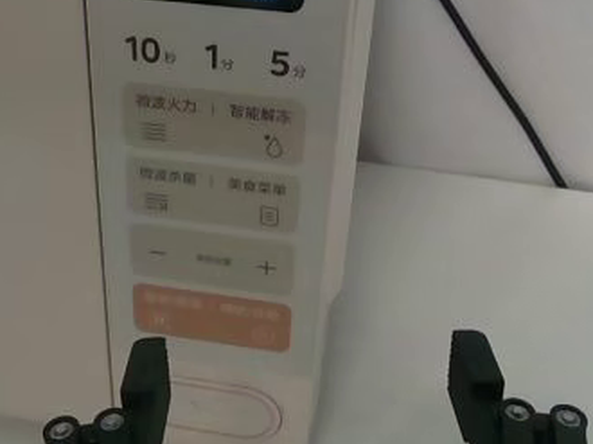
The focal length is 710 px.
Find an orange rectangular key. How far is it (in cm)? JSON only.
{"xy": [211, 322], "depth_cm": 26.8}
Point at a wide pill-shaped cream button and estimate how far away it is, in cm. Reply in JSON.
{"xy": [223, 410], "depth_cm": 28.9}
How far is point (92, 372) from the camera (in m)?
0.293
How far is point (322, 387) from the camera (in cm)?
35.1
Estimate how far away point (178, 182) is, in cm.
24.2
